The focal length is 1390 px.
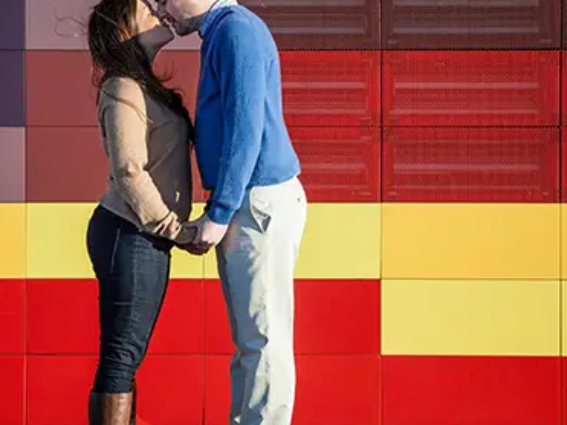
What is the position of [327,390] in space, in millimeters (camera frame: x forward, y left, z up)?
(4463, -142, -572)

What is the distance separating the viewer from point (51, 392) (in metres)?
4.46

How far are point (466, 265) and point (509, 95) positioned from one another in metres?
0.56

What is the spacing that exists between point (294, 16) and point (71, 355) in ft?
4.25

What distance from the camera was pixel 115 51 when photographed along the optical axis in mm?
3269

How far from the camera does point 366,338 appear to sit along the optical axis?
446 centimetres

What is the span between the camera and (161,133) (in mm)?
3308

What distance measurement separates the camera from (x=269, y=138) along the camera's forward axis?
3.25 m

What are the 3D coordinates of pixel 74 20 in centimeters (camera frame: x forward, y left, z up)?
(441, 66, 61)

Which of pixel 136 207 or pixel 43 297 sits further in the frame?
pixel 43 297

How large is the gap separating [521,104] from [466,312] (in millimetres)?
684

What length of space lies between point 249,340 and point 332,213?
3.96 feet

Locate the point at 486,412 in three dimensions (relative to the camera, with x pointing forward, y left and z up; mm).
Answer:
(4456, -652, -640)

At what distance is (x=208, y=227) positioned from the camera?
10.5 feet

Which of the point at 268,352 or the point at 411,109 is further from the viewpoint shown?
the point at 411,109

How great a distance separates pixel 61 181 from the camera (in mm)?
4422

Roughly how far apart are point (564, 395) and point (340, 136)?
110 centimetres

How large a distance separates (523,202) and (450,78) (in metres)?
0.46

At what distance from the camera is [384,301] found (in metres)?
4.45

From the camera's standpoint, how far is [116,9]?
328 centimetres
